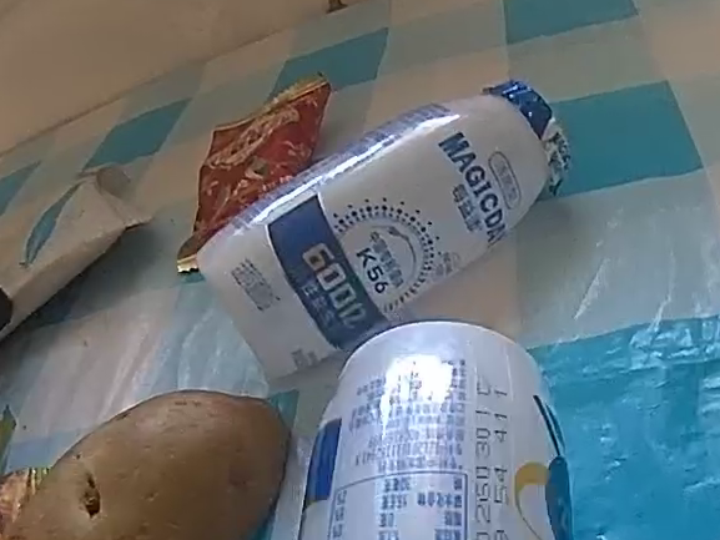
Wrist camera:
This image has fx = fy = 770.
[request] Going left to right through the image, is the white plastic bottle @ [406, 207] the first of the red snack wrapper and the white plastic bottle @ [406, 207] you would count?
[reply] No
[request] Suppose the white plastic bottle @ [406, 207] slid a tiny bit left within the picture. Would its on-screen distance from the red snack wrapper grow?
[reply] No
